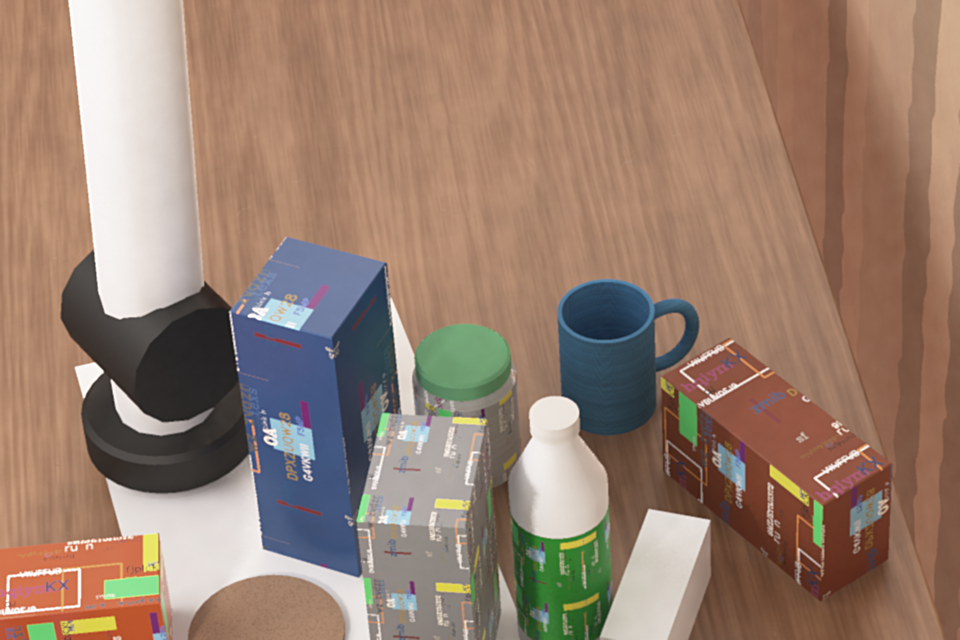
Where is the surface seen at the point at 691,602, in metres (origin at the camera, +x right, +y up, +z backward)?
(0.135, -0.180, -2.067)

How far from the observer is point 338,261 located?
2047 mm

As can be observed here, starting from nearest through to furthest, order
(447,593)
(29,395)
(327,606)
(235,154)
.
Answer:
(447,593) < (327,606) < (29,395) < (235,154)

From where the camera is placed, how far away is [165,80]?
2018 mm

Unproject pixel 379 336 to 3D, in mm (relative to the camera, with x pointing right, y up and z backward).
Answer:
(-64, -10, -2063)

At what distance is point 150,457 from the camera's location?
7.154 feet

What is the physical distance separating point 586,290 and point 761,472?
0.682 ft

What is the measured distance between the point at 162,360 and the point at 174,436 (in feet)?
0.279

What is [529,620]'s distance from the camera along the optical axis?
2.053 metres

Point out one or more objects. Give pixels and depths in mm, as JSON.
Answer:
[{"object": "jar", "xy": [471, 387], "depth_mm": 2121}, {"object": "box", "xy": [430, 531], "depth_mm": 1928}]

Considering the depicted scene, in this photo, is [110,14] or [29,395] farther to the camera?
[29,395]

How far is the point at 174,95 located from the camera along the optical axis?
203.2 centimetres

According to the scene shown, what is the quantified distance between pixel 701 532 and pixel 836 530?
86 mm

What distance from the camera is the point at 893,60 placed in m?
2.560

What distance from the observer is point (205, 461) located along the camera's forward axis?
2188 mm

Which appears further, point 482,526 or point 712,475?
point 712,475

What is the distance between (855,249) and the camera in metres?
2.831

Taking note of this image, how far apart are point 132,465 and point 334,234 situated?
11.69 inches
